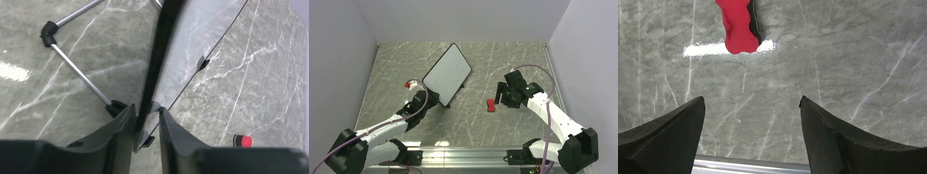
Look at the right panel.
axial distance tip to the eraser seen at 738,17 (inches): 4.1
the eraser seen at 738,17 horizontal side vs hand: left
